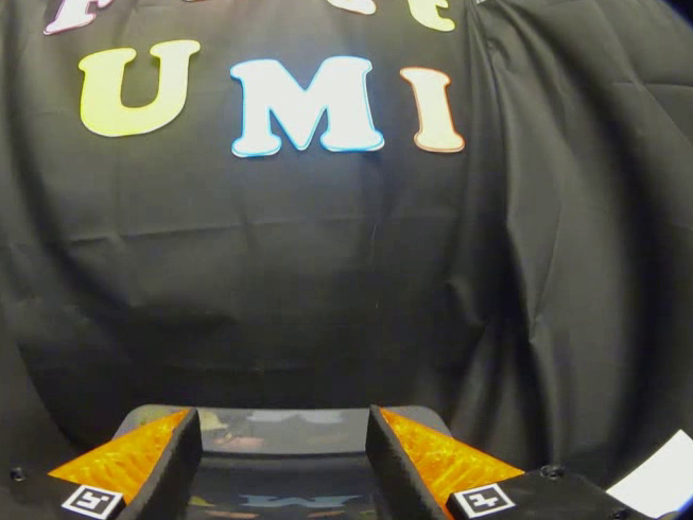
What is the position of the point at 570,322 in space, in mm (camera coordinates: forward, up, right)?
(703, -156, 550)

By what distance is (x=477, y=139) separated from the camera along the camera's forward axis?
0.92 metres

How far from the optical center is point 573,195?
2.392ft

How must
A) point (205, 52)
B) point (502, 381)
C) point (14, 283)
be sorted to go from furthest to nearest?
1. point (502, 381)
2. point (205, 52)
3. point (14, 283)

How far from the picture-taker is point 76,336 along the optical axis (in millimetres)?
660

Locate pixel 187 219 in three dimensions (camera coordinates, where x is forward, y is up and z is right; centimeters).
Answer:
(72.7, 11.2, -35.7)

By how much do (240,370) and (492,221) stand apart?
806 mm

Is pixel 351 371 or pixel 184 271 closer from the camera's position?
pixel 184 271

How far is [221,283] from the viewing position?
765 millimetres

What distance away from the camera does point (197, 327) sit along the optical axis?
0.76 m

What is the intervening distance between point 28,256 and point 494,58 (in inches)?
59.45

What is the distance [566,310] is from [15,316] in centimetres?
138.4

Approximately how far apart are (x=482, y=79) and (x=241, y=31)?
0.73m

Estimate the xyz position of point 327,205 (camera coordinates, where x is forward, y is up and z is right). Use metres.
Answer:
(0.816, 0.149, -0.043)

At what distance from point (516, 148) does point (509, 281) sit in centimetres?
41.4

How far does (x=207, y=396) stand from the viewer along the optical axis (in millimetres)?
789

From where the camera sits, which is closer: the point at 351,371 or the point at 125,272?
the point at 125,272

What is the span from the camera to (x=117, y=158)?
0.66 metres

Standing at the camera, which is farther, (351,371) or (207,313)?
(351,371)

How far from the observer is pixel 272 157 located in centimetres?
76.9

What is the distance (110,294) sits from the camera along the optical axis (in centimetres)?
68.6

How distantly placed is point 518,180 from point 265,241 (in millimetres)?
676

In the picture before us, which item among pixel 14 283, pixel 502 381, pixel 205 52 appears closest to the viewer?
pixel 14 283
